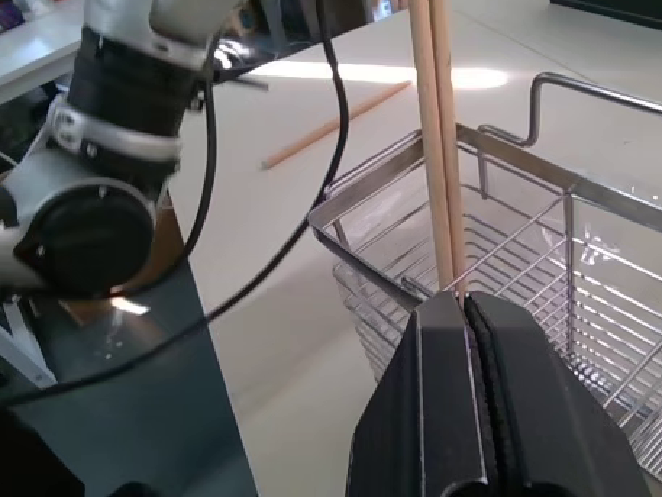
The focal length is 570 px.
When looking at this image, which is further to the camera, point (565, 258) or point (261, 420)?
point (261, 420)

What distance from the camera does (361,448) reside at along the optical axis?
2.60 inches

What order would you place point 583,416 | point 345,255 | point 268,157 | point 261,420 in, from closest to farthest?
point 583,416, point 345,255, point 261,420, point 268,157

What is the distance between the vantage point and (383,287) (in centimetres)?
20.9

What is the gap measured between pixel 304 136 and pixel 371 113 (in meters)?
0.071

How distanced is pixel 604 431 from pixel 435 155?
0.187m

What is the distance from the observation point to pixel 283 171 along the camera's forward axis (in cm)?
52.5

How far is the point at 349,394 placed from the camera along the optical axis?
32.8cm

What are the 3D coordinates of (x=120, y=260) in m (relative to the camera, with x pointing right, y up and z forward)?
(-0.109, -0.006, 0.307)

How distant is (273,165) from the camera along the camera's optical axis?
1.761ft

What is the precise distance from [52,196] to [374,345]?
6.67 inches

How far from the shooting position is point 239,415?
341mm

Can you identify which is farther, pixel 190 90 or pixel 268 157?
pixel 268 157

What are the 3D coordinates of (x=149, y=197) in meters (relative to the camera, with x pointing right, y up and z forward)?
(-0.094, 0.026, 0.306)

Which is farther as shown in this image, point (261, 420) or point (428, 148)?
point (261, 420)

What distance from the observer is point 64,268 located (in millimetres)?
295

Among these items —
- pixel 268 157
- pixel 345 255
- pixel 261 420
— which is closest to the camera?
pixel 345 255

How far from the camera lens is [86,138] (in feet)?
0.934

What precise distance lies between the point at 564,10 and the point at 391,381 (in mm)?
699

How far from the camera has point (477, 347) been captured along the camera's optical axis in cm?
7.5

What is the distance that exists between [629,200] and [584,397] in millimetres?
155

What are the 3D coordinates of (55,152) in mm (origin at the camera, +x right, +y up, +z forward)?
(-134, 47, 291)

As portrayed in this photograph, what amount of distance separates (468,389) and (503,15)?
70.8 cm
